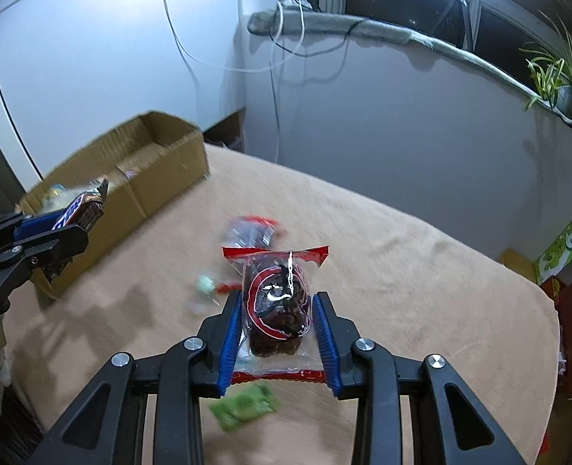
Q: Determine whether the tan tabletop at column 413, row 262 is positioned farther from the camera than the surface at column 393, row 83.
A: No
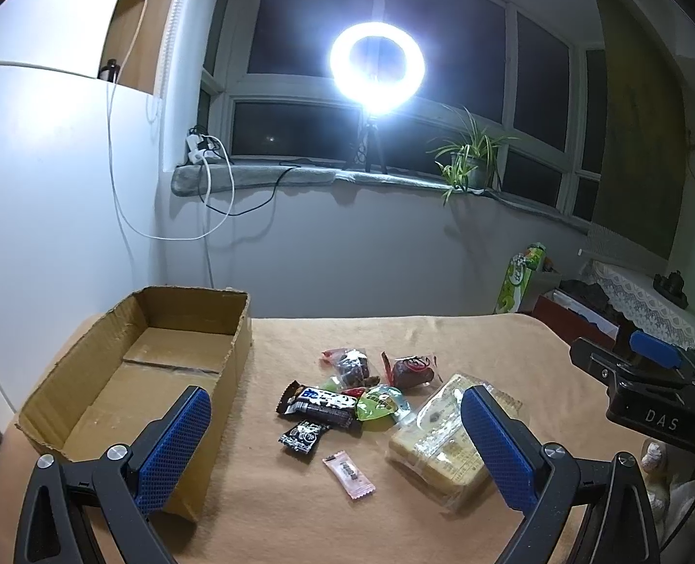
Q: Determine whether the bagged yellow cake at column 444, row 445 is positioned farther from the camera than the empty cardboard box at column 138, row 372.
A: No
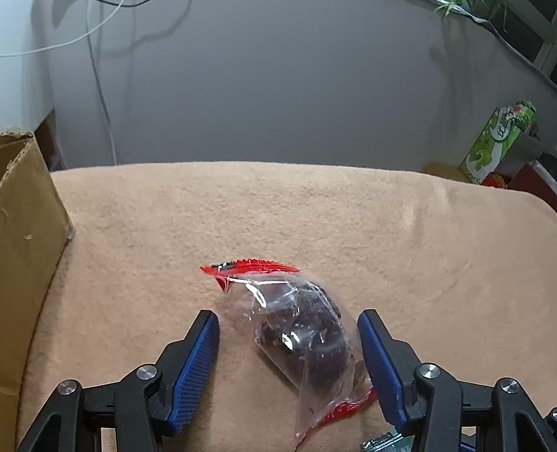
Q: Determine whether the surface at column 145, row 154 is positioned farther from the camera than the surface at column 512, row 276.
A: Yes
